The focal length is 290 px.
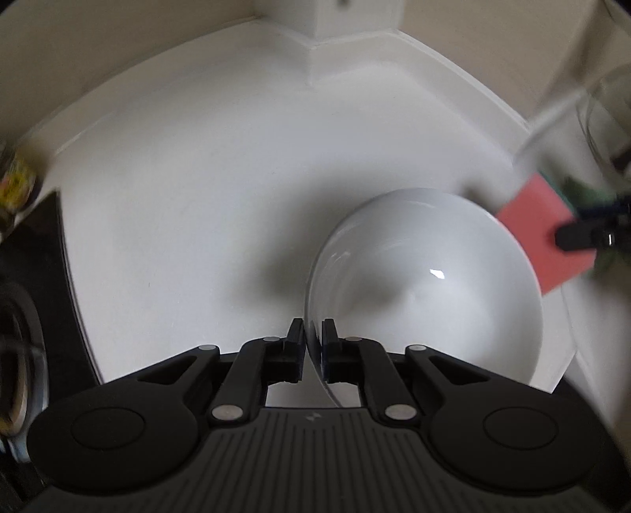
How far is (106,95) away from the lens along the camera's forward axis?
0.957 feet

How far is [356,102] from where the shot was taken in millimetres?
331

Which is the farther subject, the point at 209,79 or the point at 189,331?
the point at 209,79

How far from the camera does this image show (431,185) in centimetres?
28.6

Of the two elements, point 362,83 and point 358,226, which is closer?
point 358,226

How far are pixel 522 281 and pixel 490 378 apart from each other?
0.11 m

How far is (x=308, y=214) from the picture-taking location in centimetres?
26.5

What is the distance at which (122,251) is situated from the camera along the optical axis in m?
0.24

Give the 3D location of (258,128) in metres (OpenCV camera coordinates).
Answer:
(-0.065, -0.146, 0.307)

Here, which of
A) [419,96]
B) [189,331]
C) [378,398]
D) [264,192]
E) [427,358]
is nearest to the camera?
[378,398]

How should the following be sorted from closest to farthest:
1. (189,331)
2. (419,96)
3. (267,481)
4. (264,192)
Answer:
(267,481) → (189,331) → (264,192) → (419,96)

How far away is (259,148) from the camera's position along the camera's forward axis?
294mm

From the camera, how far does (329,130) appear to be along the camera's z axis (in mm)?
309

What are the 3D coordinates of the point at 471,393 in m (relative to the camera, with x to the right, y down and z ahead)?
(0.039, 0.035, 0.061)

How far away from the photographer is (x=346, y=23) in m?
0.28

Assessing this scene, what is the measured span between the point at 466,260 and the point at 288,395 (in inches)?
6.19

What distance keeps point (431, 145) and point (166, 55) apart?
1.254 feet

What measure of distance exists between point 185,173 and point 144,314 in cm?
14.9

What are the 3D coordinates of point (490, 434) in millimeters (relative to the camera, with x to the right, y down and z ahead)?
(38, 38, 47)

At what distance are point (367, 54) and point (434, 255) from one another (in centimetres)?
31.1

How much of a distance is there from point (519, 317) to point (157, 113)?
0.44 meters

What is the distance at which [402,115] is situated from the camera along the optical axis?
32.6 centimetres

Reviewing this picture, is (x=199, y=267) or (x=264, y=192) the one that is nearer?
(x=199, y=267)
